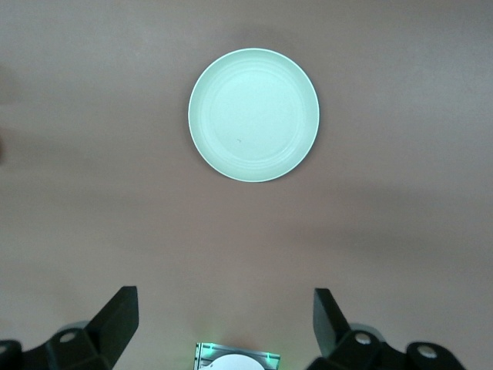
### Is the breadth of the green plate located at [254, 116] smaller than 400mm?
Yes

